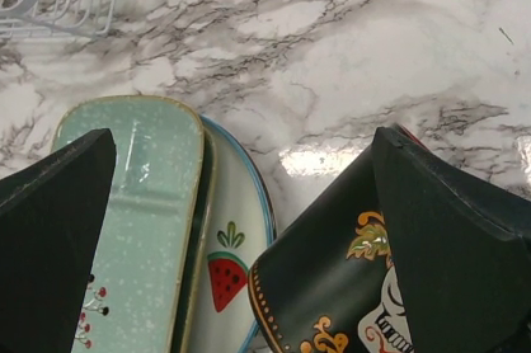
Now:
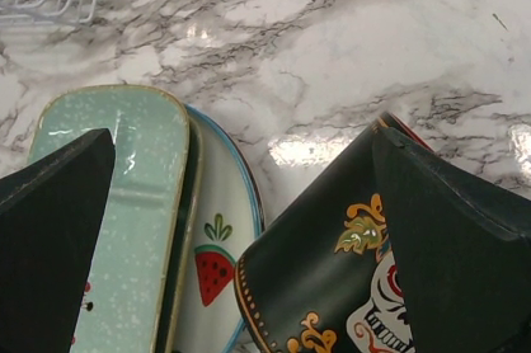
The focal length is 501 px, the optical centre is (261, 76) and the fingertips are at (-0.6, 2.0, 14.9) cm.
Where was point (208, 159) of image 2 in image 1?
[222, 168]
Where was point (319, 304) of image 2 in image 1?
[331, 308]
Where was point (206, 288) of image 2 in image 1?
[218, 295]
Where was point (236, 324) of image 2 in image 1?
[249, 329]
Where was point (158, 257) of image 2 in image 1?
[173, 263]
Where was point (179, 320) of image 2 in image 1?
[193, 325]
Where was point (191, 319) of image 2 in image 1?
[204, 324]
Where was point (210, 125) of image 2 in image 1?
[223, 134]
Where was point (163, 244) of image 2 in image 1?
[177, 251]
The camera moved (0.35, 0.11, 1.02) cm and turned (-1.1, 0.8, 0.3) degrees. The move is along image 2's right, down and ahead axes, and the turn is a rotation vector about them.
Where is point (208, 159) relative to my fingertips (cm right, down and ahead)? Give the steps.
Match in image 1: (222, 168)
Lens distortion: small
Without the rotation = (222, 168) rotated by (1.1, -0.8, -0.3) degrees = (216, 158)
Shift in x = 216 − 208 = 8 px, too small to triangulate
Depth ≈ 33.6 cm
Right of the camera = (x − centre x) × depth ÷ focal length = (208 − 261) × 33.6 ÷ 501 = -3.6 cm
Down from the camera = (y − centre y) × depth ÷ focal length = (159 − 76) × 33.6 ÷ 501 = 5.6 cm
Offset = (right, down, depth) − fingertips = (-3.6, 5.6, 33.6) − (-0.6, 2.0, 14.9) = (-3.0, 3.6, 18.7) cm
Between the fingers? no
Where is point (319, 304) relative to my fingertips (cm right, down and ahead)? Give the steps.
Match in image 1: (331, 308)
Lens distortion: small
Without the rotation = (331, 308) rotated by (1.1, -0.8, -0.3) degrees = (324, 296)
Shift in y = 296 − 304 = -8 px, too small to triangulate
Depth ≈ 20.7 cm
Right of the camera = (x − centre x) × depth ÷ focal length = (319 − 261) × 20.7 ÷ 501 = 2.4 cm
Down from the camera = (y − centre y) × depth ÷ focal length = (304 − 76) × 20.7 ÷ 501 = 9.4 cm
Offset = (right, down, depth) − fingertips = (2.4, 9.4, 20.7) − (-0.6, 2.0, 14.9) = (3.0, 7.4, 5.8) cm
Between the fingers? no
